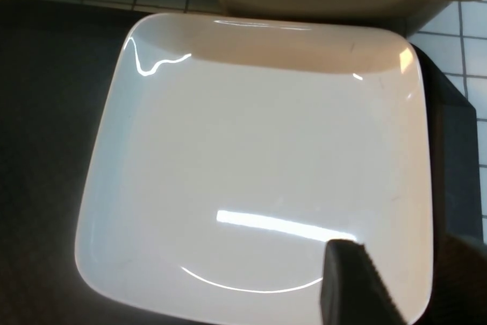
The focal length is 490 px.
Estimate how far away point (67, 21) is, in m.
0.427
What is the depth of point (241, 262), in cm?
33.9
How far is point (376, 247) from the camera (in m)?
0.341
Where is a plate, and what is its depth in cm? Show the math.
Location: (261, 158)
Edges: (91, 162), (430, 187)
Size in pixels = √((430 − 91)² + (187 − 162)²) = 340 px
True size ≈ 24.7 cm
Depth = focal length × true size ÷ size in pixels = 490 × 24.7 ÷ 340 = 35.6 cm
